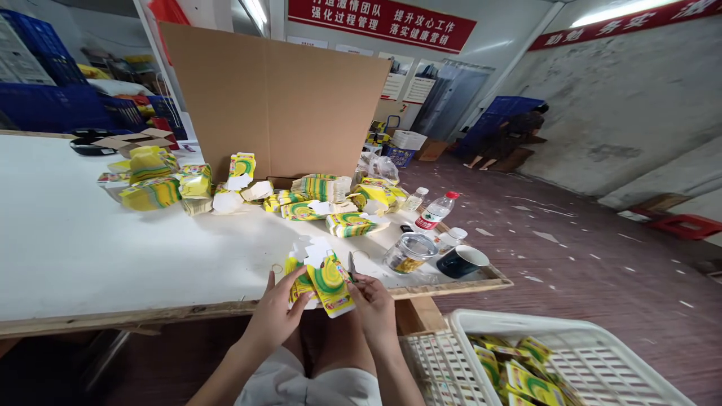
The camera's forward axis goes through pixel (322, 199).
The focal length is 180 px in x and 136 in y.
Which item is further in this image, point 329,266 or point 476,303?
point 476,303

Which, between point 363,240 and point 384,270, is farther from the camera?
point 363,240

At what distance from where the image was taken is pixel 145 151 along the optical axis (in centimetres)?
61.7

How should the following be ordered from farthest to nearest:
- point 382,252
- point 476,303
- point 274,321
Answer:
1. point 476,303
2. point 382,252
3. point 274,321

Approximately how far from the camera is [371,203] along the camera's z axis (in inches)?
24.38

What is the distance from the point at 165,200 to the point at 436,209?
0.92m

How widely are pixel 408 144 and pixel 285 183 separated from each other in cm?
270.0

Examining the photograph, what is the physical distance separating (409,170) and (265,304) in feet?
11.39

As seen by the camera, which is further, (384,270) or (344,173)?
(344,173)

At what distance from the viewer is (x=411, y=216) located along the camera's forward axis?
0.74 meters

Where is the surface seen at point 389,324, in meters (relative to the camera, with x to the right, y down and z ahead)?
(0.098, 0.244, 0.258)

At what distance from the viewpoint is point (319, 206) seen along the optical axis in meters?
0.56

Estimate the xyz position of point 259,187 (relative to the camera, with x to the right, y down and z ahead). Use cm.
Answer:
(-21.6, -6.0, 60.3)

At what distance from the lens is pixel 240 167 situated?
1.933 feet

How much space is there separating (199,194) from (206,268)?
276mm

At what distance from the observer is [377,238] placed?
604 mm

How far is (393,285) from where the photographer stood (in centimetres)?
45.2

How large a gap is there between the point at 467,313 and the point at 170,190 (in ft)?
3.28

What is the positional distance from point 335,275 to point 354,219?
227mm

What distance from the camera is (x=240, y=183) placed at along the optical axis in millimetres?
576

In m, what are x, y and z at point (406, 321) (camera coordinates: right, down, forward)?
(0.214, 0.407, 0.444)

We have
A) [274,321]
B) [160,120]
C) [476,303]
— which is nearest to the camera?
[274,321]

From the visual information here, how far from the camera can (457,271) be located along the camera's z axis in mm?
482
